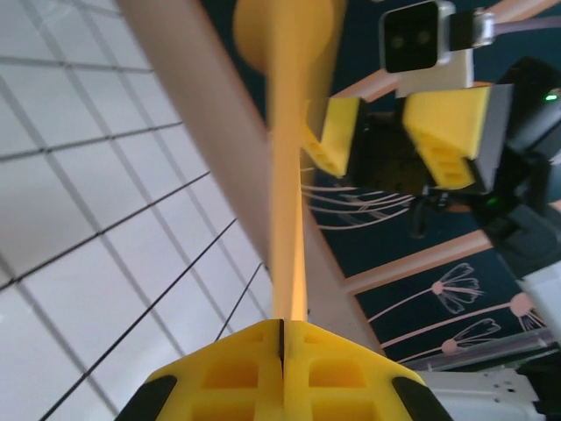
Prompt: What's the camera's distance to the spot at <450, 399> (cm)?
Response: 39.4 centimetres

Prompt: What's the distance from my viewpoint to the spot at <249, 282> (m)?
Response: 0.610 metres

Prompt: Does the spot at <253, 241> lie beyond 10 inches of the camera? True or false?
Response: true

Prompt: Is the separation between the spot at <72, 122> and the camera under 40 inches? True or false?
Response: true

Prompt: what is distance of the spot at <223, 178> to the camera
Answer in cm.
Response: 68.3 centimetres

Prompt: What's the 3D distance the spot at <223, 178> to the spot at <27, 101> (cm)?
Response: 36.2 centimetres

